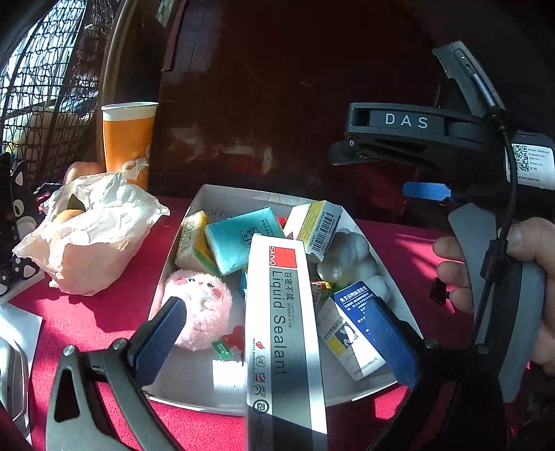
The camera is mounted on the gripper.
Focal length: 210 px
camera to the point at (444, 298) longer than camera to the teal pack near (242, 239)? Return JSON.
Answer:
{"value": true}
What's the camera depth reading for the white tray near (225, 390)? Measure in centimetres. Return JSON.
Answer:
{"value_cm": 13.6}
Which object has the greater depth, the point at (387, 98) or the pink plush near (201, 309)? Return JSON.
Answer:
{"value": "point at (387, 98)"}
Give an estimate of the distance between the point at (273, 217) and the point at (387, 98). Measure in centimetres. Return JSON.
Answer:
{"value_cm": 32.5}
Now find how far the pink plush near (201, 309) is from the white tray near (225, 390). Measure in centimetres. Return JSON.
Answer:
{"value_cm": 7.2}
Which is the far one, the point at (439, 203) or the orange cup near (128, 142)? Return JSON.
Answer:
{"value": "orange cup near (128, 142)"}
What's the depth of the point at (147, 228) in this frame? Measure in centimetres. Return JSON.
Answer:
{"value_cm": 21.1}
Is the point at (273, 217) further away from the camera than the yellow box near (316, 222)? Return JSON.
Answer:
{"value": true}
